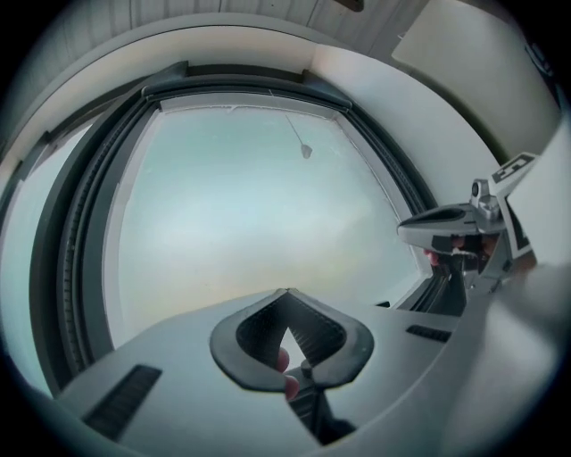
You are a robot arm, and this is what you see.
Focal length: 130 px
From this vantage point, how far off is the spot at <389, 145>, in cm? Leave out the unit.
38.4

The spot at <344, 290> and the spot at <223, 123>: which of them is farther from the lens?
spot at <223, 123>

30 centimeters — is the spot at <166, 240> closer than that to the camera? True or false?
true

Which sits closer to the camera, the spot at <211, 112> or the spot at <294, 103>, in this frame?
spot at <211, 112>

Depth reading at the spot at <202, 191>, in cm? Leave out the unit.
23.0

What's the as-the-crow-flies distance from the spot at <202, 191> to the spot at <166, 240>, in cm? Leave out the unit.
11.0

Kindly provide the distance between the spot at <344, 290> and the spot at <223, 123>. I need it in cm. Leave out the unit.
54.0

